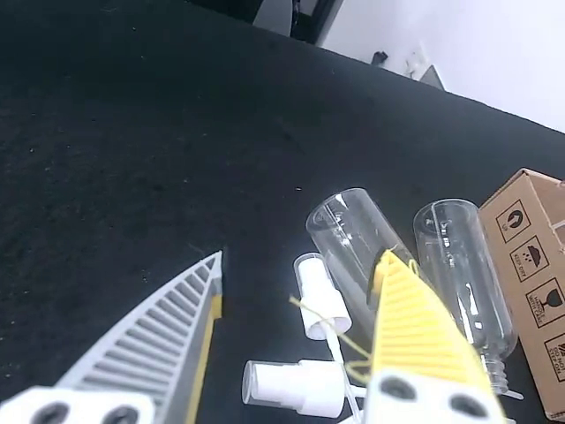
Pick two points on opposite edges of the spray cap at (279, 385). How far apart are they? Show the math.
Physical span ~ 4.3 cm
Endpoints: (242, 383), (343, 390)
Span in pixels = sqrt((343 - 242)**2 + (390 - 383)**2) = 101 px
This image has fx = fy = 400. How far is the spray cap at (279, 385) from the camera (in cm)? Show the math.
Distance = focal length * physical span / span in pixels = 400 * 4.3 / 101 = 17.0 cm
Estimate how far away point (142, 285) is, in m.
0.191
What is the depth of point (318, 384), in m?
0.171
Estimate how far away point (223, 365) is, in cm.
18.0
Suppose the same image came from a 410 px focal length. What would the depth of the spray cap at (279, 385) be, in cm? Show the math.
Distance = focal length * physical span / span in pixels = 410 * 4.3 / 101 = 17.5 cm
